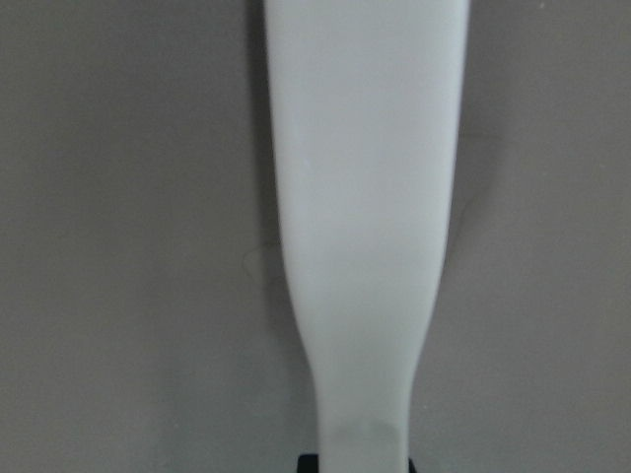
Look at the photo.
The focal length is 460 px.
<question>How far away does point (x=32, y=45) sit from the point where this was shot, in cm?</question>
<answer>I'd say 15.5 cm.</answer>
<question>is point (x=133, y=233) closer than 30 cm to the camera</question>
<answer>yes</answer>
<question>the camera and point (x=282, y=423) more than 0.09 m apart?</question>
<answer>yes</answer>
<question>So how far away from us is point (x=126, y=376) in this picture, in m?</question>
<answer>It's roughly 0.200 m from the lens.</answer>
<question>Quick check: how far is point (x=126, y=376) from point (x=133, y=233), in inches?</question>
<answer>roughly 2.6 in</answer>
